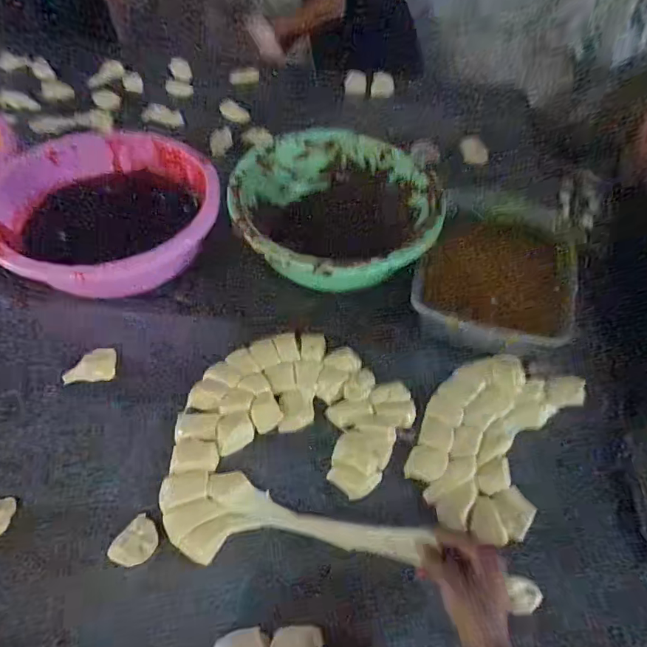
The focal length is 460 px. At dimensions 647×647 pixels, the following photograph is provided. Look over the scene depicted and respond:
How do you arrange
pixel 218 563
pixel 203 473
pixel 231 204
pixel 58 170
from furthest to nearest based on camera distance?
pixel 58 170
pixel 231 204
pixel 203 473
pixel 218 563

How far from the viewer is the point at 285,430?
64.2 cm

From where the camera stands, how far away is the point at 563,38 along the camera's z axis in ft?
6.26

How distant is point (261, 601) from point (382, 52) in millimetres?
1252

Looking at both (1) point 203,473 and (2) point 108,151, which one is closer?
(1) point 203,473

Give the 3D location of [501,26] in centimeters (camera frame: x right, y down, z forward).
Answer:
(81.8, -135.8, 213.0)

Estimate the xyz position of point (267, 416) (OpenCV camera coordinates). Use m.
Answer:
(-0.078, 0.132, 0.646)

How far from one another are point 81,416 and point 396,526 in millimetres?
458

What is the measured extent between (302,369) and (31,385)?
0.40 meters

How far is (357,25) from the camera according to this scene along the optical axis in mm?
1173

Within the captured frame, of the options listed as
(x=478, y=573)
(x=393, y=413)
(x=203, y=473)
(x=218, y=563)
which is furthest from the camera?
(x=393, y=413)

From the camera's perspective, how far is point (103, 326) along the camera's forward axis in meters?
0.73

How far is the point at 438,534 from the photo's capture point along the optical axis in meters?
0.54

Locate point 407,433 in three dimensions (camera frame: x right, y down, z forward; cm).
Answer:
(11.9, 15.6, 64.3)

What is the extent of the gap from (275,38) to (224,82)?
0.546ft

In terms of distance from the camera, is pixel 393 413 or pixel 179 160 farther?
pixel 179 160

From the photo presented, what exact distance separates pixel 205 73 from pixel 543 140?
3.224ft

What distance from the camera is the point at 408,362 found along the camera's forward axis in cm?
68.8

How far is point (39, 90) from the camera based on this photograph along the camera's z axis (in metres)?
1.13

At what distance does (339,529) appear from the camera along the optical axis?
0.56 meters

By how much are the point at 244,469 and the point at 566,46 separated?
2178 millimetres

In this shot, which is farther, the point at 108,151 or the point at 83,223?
the point at 108,151

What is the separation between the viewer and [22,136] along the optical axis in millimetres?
1009
